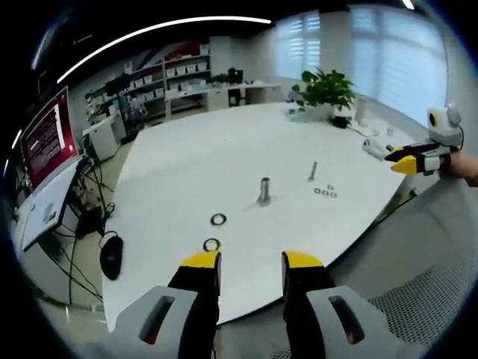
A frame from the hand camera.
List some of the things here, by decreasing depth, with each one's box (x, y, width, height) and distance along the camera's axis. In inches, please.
- white storage box: [155, 88, 9, 10]; 154.4 in
- white storage box: [187, 64, 9, 9]; 154.2 in
- white storage box: [176, 66, 10, 10]; 149.9 in
- white storage box: [166, 68, 10, 10]; 146.3 in
- white cabinet: [205, 89, 24, 22]; 108.0 in
- white desk: [165, 84, 119, 35]; 107.8 in
- green potted plant: [289, 68, 66, 60]; 30.4 in
- white desk: [102, 103, 302, 228]; 17.3 in
- metal bolt: [258, 177, 12, 29]; 14.5 in

